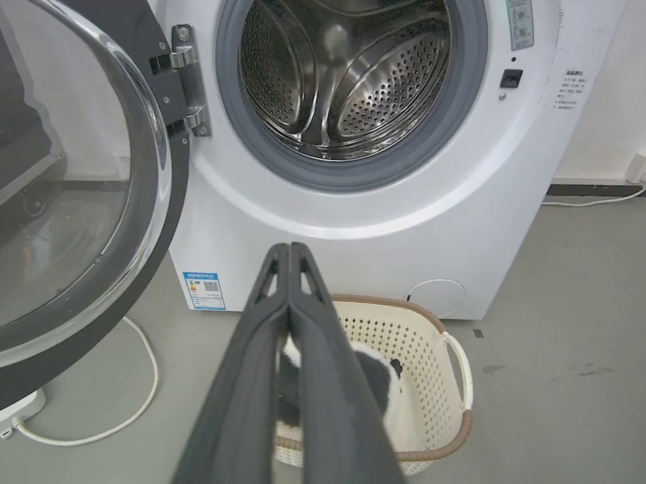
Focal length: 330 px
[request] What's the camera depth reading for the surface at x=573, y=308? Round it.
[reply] 75 cm
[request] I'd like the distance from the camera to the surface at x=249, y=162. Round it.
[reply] 49 cm
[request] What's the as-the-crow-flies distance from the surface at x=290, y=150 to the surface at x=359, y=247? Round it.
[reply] 20 cm
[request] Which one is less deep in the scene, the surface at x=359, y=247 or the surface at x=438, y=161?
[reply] The surface at x=438, y=161
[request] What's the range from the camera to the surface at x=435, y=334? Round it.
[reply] 53 cm
